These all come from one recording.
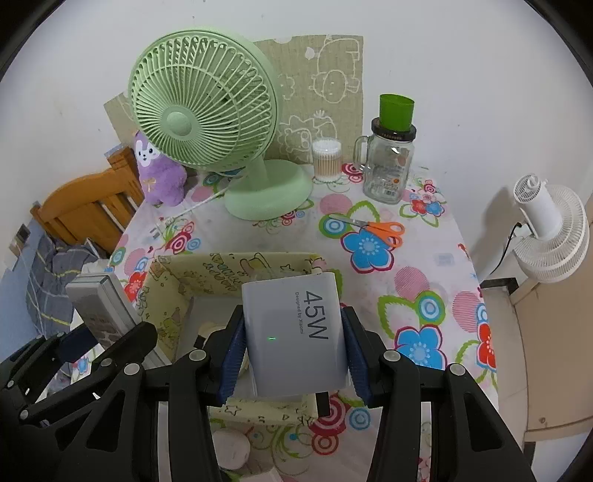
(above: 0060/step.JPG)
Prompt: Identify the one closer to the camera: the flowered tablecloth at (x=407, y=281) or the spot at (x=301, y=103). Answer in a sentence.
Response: Between the flowered tablecloth at (x=407, y=281) and the spot at (x=301, y=103), the one more in the foreground is the flowered tablecloth at (x=407, y=281).

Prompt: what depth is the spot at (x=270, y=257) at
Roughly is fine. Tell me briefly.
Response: The spot at (x=270, y=257) sits 22 centimetres from the camera.

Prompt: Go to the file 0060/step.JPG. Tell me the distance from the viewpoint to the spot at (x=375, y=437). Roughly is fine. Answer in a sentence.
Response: Relative to the camera, the spot at (x=375, y=437) sits at a depth of 18 centimetres.

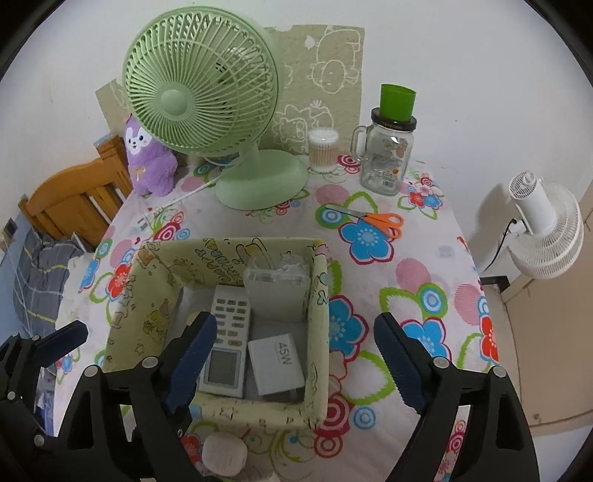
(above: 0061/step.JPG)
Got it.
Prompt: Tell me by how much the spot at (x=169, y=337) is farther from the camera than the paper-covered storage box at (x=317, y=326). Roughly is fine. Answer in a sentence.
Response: The depth of the spot at (x=169, y=337) minus the depth of the paper-covered storage box at (x=317, y=326) comes out to 8 centimetres.

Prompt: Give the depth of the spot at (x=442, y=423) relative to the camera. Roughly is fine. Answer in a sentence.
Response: The z-distance from the camera to the spot at (x=442, y=423) is 4 centimetres.

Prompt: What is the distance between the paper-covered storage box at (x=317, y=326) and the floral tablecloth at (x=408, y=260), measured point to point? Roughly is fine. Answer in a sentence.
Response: Measured point to point, the paper-covered storage box at (x=317, y=326) and the floral tablecloth at (x=408, y=260) are 20 centimetres apart.

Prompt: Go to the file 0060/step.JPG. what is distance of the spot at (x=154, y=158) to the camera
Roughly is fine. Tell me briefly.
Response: The spot at (x=154, y=158) sits 38 centimetres from the camera.

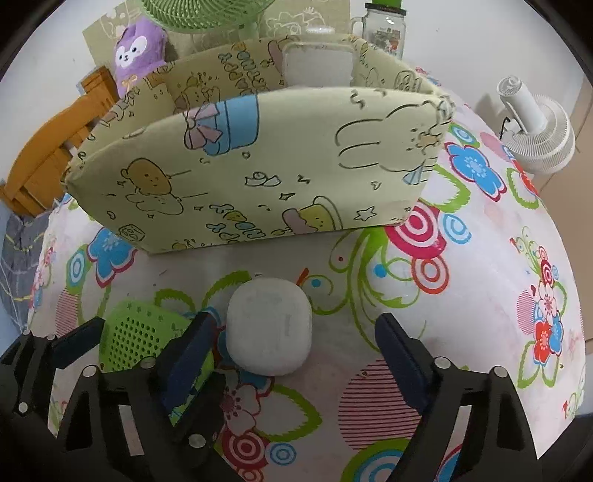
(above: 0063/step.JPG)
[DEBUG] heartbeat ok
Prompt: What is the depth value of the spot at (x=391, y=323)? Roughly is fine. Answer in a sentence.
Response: Relative to the camera, the spot at (x=391, y=323) sits at a depth of 9 centimetres.

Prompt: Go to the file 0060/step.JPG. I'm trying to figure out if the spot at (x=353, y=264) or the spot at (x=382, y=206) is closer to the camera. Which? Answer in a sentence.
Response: Between the spot at (x=353, y=264) and the spot at (x=382, y=206), the one more in the foreground is the spot at (x=353, y=264).

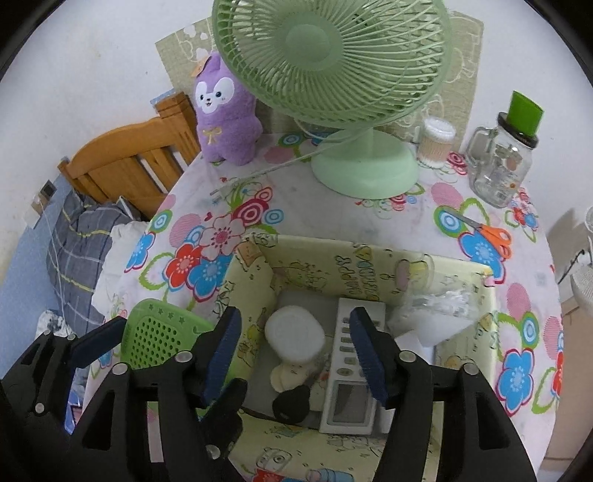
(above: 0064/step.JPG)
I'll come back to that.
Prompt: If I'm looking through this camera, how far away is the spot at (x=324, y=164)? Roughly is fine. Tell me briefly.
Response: The spot at (x=324, y=164) sits 33 centimetres from the camera.

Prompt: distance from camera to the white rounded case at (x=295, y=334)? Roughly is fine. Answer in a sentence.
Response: The white rounded case at (x=295, y=334) has a depth from the camera of 19 centimetres.

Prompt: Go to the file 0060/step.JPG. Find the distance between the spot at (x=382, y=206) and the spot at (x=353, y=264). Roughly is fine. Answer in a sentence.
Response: The straight-line distance between the spot at (x=382, y=206) and the spot at (x=353, y=264) is 14 centimetres.

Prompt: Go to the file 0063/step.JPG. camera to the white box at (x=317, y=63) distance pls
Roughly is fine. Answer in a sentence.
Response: The camera is separated from the white box at (x=317, y=63) by 13 centimetres.

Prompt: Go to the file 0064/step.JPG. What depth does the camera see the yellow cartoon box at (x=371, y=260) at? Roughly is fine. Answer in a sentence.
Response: Along the camera's viewing axis, the yellow cartoon box at (x=371, y=260) is 15 centimetres out.

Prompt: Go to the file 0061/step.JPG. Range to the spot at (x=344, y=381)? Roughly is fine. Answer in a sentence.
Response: The estimated depth of the spot at (x=344, y=381) from the camera is 21 centimetres.

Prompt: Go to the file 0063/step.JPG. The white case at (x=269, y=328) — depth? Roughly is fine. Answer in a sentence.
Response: The range from the camera to the white case at (x=269, y=328) is 11 centimetres.

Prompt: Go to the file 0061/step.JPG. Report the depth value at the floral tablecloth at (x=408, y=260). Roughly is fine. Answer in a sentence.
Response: The z-distance from the camera to the floral tablecloth at (x=408, y=260) is 29 centimetres.

